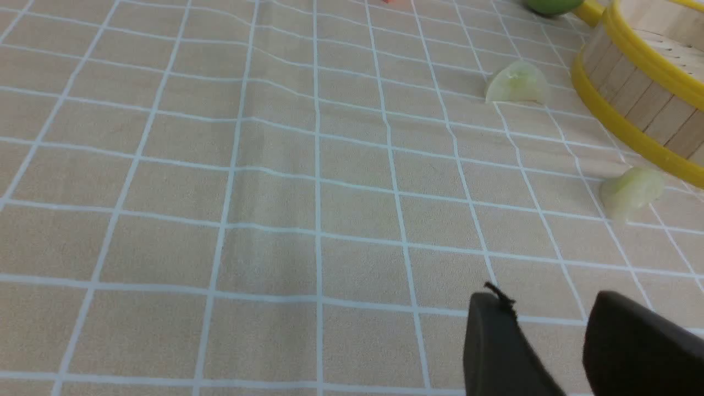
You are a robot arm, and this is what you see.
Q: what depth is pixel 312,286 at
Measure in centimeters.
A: The depth is 23.5 centimeters.
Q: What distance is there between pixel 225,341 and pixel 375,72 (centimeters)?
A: The distance is about 24.2 centimeters.
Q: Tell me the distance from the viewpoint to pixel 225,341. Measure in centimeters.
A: Close to 20.7 centimeters.
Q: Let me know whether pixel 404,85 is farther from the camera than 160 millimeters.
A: Yes
